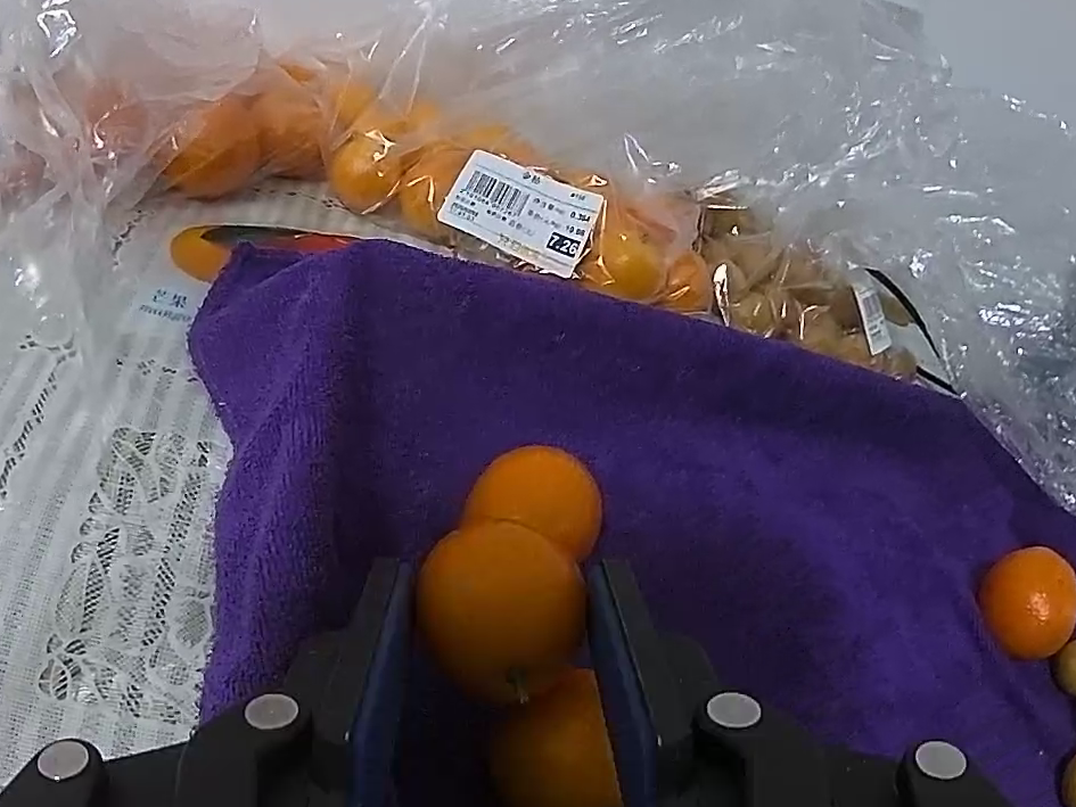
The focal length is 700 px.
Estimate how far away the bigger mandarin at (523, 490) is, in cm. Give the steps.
Physical size ~ 2.9 cm
Edges: (479, 477), (601, 514)
Size in pixels = sqrt((601 - 479)**2 + (514 - 477)**2) = 127 px
Depth = focal length * physical size / size in pixels = 700 * 2.9 / 127 = 16.0 cm
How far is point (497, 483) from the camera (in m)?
0.152
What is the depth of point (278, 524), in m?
0.121
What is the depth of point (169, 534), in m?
0.146
